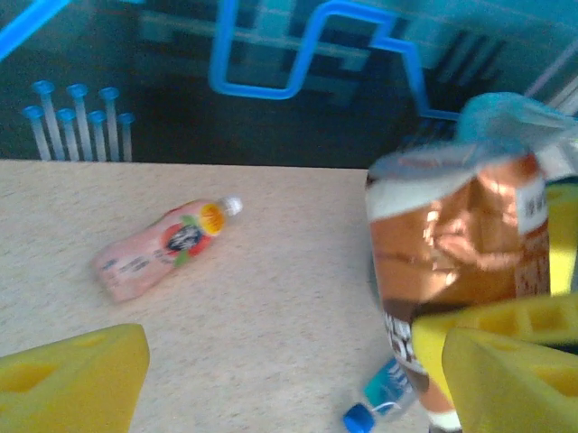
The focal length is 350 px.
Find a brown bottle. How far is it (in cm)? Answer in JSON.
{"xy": [452, 244], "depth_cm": 10.5}
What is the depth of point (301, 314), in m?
0.488
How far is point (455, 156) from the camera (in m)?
0.115
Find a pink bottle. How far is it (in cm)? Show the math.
Location: (158, 253)
Edges: (102, 285), (232, 196)
Size in pixels = sqrt((232 - 102)**2 + (285 - 196)**2) = 158 px
Actual size ~ 20.3 cm
Distance = focal length * actual size / size in pixels = 350 * 20.3 / 158 = 45.0 cm
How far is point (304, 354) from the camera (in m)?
0.456
